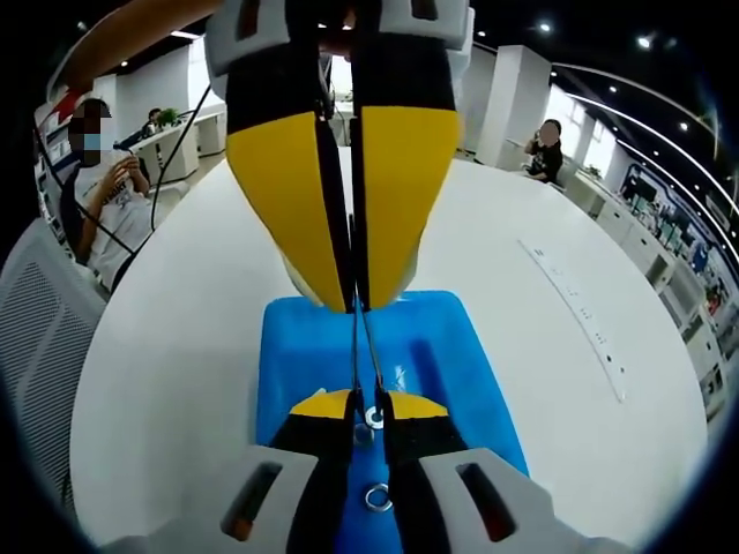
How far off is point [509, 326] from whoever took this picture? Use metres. Roughly 0.211 m
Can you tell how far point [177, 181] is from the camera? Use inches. Roughly 90.3 in
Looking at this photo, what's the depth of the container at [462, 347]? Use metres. Roughly 0.140 m
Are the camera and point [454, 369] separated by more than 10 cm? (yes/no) Yes
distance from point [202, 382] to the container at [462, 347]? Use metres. Roughly 0.183 m
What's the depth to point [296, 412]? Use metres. Roughly 0.080 m
